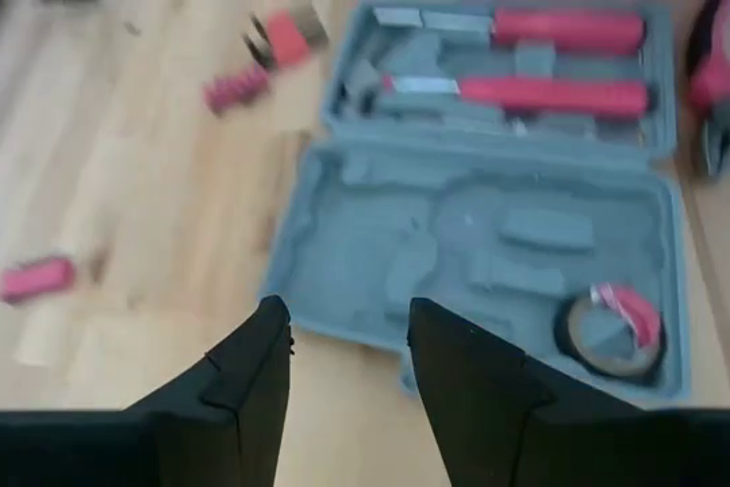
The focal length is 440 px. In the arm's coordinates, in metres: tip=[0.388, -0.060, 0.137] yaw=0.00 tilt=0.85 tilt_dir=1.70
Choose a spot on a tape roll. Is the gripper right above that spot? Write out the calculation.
Tape roll: pixel (610, 325)
Spot straight below the gripper: (372, 406)
Gap right in the image ~ 0.124 m
Gap up in the image ~ 0.035 m
Image right, in the arm's axes = (cos(yaw), sin(yaw)) = (cos(0.00), sin(0.00)) = (1.000, 0.000)
Image up, in the arm's axes = (-sin(yaw), cos(yaw)) = (0.000, 1.000)
Move = gap right * image right + gap up * image up = 0.124 * (1.000, 0.000) + 0.035 * (0.000, 1.000) = (0.124, 0.035) m
Target = tip + move = (0.388, -0.060) + (0.124, 0.035) = (0.512, -0.025) m
Length of the move = sqrt(0.124**2 + 0.035**2) = 0.129 m
Lined up (within 0.02 m)? 0.129 >= 0.02, so no
